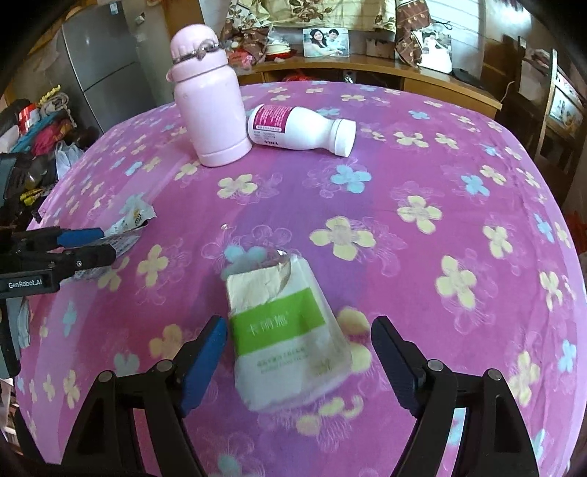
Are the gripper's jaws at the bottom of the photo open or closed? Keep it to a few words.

They are open

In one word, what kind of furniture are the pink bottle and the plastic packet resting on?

Table

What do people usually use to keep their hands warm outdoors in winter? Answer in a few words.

Gloves or mittens

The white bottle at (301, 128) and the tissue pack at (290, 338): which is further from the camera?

the white bottle

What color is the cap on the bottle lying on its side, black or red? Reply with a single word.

White

